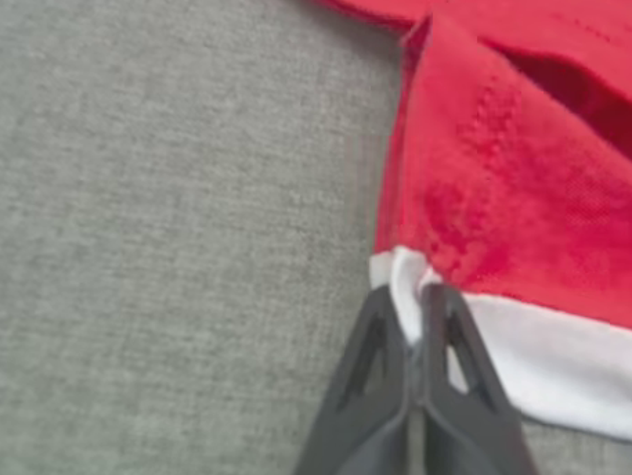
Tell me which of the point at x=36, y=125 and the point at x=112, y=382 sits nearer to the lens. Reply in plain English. Between the point at x=36, y=125 and the point at x=112, y=382, the lens is nearest to the point at x=112, y=382.
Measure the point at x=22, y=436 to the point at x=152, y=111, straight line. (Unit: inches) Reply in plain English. Between the point at x=22, y=436 and the point at x=152, y=111, the distance is 2.6 inches.
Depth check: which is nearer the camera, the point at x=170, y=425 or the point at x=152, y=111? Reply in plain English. Of the two, the point at x=170, y=425 and the point at x=152, y=111, the one nearest the camera is the point at x=170, y=425.
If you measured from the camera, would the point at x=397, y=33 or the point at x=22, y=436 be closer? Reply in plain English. Comparing the point at x=397, y=33 with the point at x=22, y=436, the nearer to the camera is the point at x=22, y=436.
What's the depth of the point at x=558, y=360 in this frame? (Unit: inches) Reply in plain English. Looking through the camera, the point at x=558, y=360 is about 4.2 inches away.
